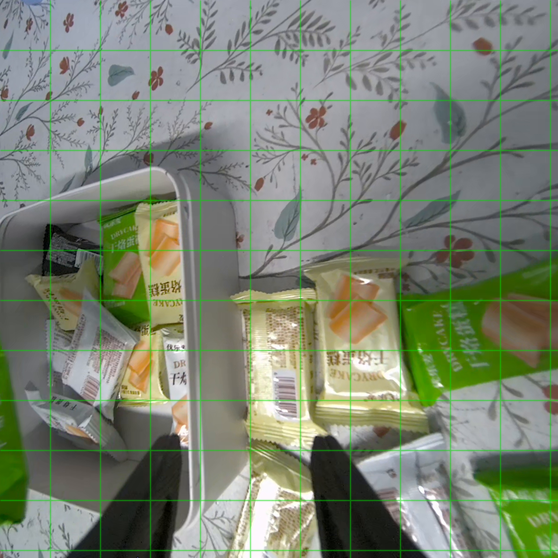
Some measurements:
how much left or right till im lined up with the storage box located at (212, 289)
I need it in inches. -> Left by 0.9in
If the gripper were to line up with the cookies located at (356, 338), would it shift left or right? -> Right
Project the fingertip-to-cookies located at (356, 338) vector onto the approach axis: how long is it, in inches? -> About 2.8in
